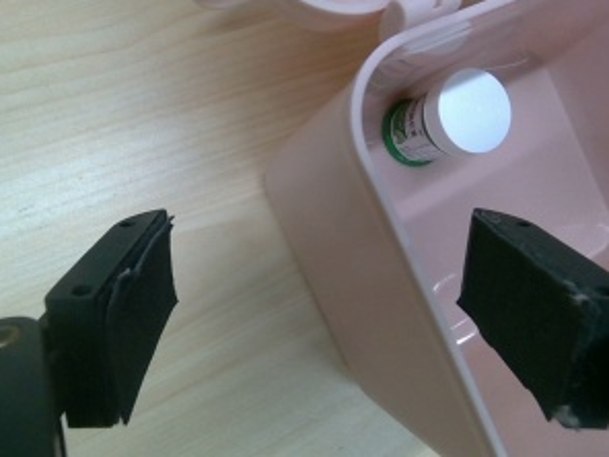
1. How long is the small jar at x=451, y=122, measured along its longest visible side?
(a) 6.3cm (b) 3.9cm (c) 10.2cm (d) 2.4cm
a
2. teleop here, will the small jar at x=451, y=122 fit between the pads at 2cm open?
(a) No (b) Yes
a
